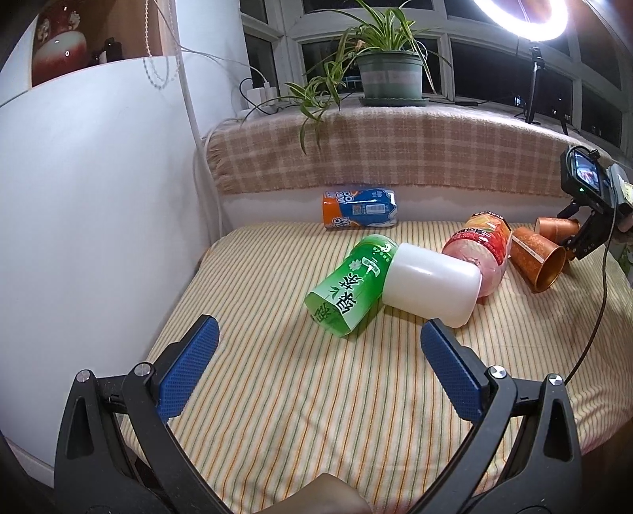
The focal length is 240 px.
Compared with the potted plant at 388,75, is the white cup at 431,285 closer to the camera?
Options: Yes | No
Yes
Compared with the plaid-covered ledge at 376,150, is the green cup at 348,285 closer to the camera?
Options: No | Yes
Yes
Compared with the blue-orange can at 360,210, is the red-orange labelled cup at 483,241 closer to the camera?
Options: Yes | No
Yes
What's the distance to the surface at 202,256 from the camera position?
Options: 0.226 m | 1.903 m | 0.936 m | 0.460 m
0.460 m
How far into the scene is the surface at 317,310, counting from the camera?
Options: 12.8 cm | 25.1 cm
25.1 cm
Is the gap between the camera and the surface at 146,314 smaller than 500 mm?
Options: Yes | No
Yes
